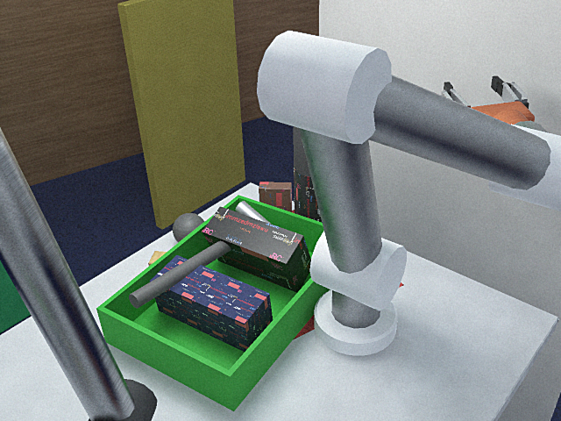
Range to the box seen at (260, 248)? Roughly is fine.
roughly 40 inches

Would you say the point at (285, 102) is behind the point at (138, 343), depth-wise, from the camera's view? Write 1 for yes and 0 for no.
0

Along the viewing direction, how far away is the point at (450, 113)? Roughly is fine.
roughly 28 inches

